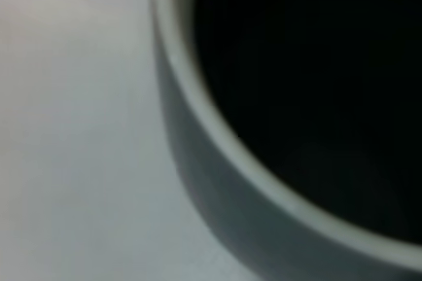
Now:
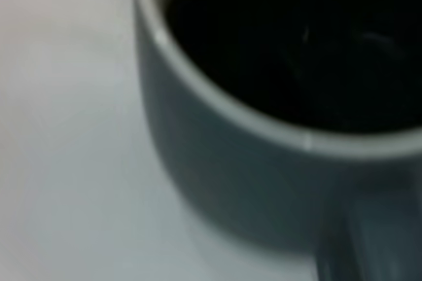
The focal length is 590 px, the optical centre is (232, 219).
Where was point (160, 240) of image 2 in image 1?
out of view
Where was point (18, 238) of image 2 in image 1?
out of view
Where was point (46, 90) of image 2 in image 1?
out of view
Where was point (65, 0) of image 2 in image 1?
out of view
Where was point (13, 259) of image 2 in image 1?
out of view
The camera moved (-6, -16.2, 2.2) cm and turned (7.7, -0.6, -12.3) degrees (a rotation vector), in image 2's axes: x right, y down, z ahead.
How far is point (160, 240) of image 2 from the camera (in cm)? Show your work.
Same point in image 1: out of view, so can't triangulate
Depth by eye ≈ 20.7 cm
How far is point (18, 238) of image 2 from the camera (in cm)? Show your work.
Same point in image 1: out of view, so can't triangulate
Depth by eye ≈ 20.7 cm
